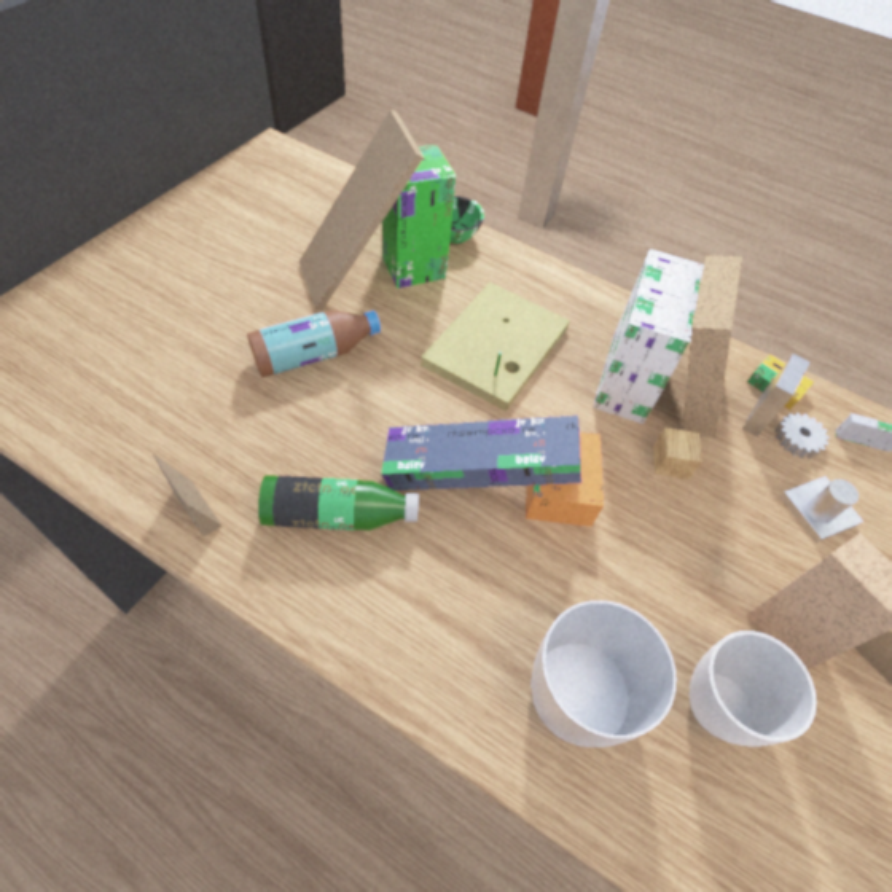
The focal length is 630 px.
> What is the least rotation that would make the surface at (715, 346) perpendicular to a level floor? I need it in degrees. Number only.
0
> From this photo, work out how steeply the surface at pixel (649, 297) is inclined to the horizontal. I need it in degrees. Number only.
0
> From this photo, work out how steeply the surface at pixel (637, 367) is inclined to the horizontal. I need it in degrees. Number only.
90
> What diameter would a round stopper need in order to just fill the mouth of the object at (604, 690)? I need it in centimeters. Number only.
11.0
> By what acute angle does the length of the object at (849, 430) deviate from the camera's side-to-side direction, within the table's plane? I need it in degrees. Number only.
16
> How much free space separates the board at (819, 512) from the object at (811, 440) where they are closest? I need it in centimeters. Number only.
3.3
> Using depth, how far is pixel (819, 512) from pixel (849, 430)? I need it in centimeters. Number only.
15.3
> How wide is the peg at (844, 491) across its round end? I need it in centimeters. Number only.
3.2
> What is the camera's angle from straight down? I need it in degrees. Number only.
34
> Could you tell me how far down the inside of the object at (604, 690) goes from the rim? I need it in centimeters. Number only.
9.6
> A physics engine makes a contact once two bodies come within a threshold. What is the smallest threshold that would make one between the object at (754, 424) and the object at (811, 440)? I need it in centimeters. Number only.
1.4
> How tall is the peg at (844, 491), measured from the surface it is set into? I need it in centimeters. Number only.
4.7
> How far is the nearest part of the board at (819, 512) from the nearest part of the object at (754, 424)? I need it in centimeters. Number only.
8.2
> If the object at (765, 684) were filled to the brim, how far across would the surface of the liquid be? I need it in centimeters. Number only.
8.6
